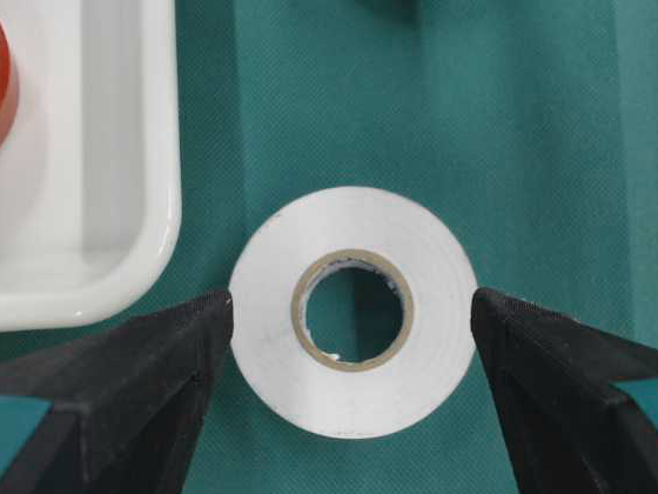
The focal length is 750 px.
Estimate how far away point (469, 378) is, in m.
0.236
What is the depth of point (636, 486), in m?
0.091
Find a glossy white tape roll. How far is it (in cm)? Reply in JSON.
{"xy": [331, 229], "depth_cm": 22.6}
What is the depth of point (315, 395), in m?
0.218
